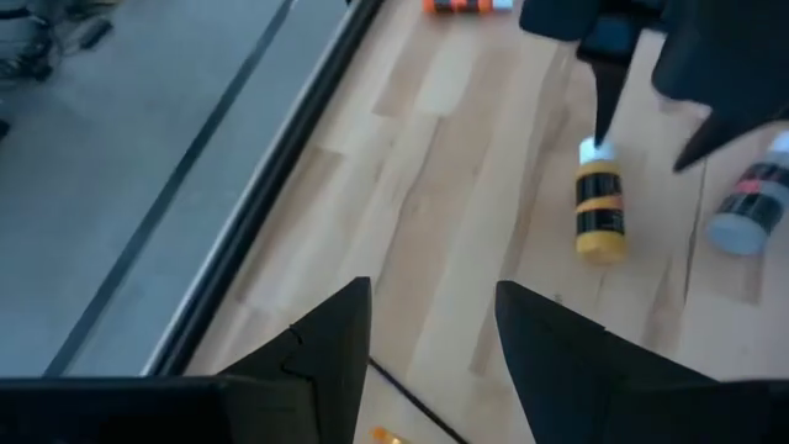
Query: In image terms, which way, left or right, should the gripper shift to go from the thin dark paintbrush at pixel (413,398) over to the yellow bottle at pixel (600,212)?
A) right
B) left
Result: A
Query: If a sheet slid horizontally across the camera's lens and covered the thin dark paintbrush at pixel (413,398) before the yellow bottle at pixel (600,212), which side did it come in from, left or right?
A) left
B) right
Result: A
